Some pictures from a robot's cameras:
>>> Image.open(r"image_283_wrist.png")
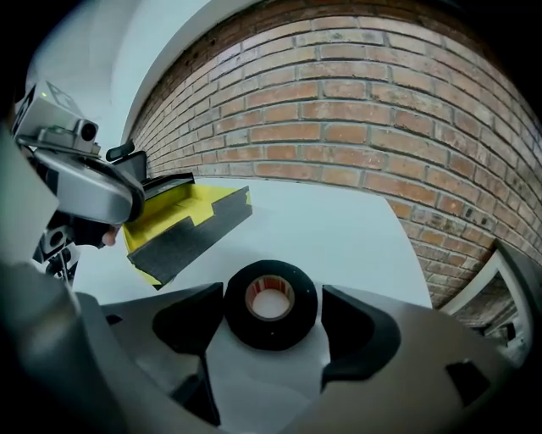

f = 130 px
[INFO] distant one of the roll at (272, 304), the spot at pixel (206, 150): spot at pixel (206, 150)
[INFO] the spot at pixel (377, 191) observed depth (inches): 11.4
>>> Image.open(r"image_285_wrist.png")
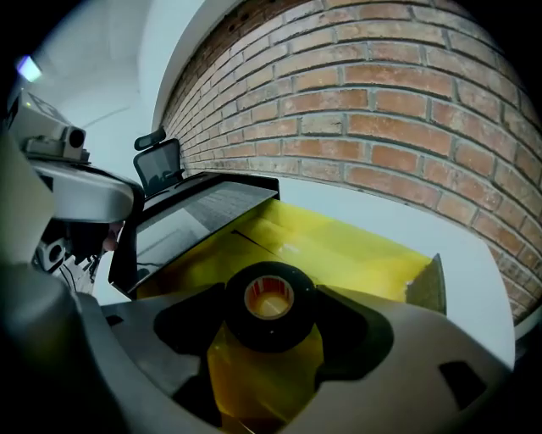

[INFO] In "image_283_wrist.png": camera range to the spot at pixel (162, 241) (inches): 4.3
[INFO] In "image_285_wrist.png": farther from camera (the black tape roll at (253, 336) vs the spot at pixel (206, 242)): spot at pixel (206, 242)
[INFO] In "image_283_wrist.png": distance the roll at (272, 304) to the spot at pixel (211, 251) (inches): 4.3
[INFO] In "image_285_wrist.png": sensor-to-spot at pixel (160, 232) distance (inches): 5.1
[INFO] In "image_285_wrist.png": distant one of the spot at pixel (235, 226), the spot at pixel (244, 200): spot at pixel (235, 226)
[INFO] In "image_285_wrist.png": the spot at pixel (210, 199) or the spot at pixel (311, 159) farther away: spot at pixel (311, 159)
